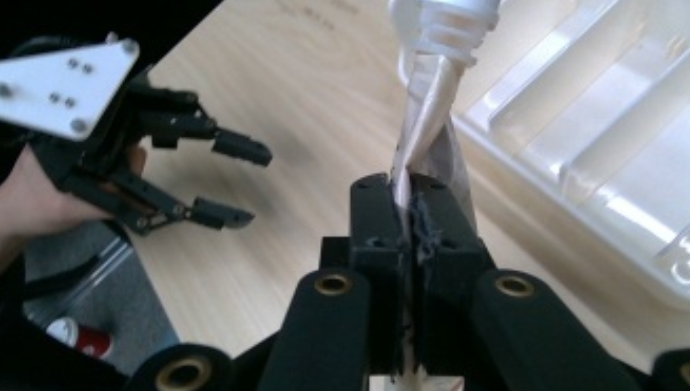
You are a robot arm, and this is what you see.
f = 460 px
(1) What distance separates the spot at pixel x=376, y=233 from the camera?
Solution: 3.1 in or so.
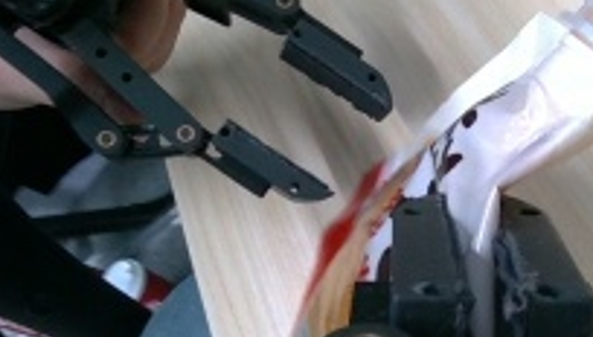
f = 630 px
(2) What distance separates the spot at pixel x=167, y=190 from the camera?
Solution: 54.5 in or so.
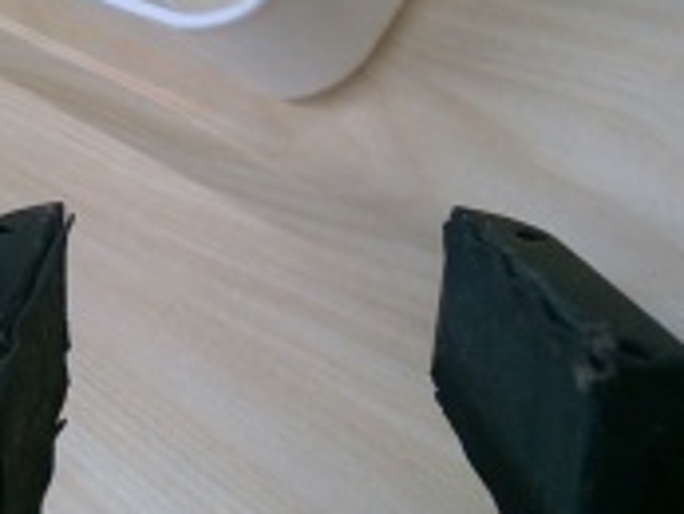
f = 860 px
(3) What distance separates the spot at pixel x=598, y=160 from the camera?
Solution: 7.5 in or so.
